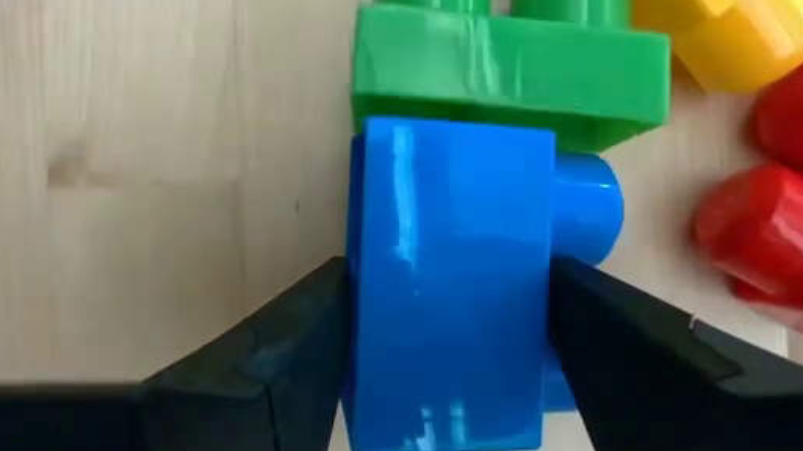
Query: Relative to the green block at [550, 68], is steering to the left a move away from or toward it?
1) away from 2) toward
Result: 1
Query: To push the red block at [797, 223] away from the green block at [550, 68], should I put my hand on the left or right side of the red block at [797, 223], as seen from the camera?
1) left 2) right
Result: 1
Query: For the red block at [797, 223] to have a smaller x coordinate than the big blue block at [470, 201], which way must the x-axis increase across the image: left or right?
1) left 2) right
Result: 1
